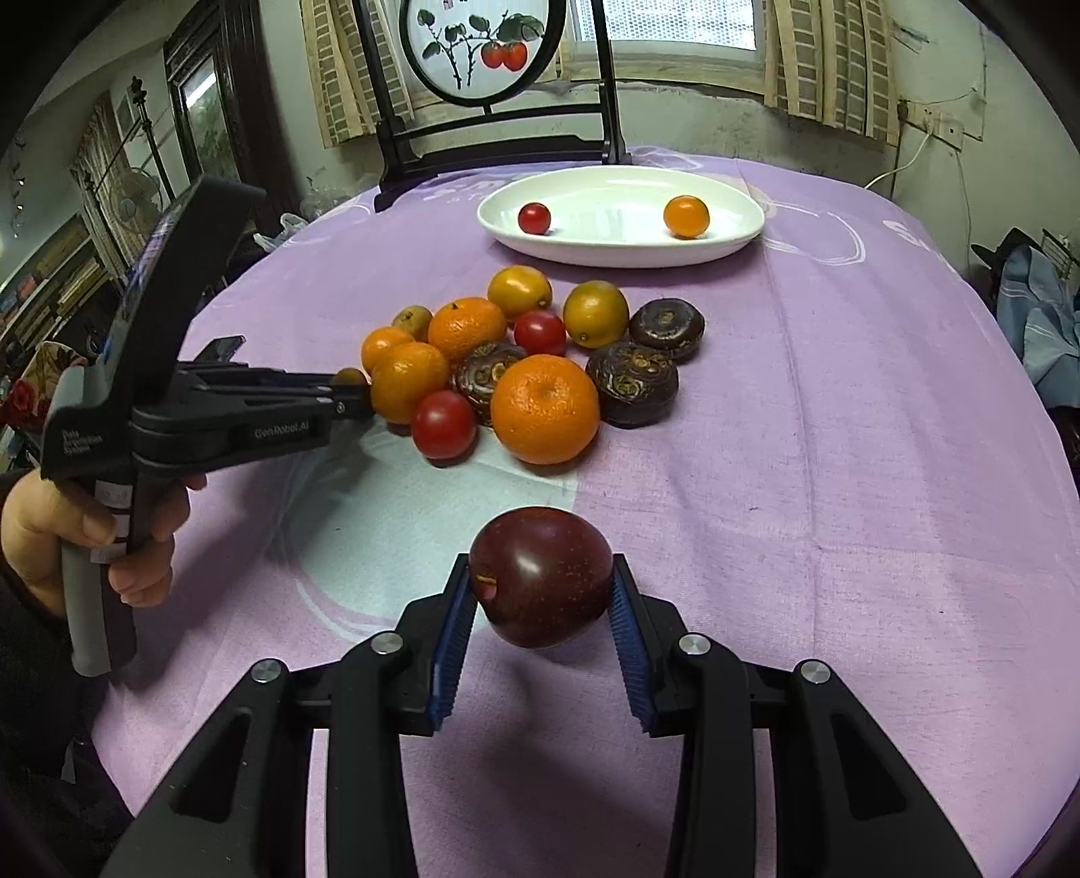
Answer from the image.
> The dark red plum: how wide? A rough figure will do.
Approximately 36 millimetres.
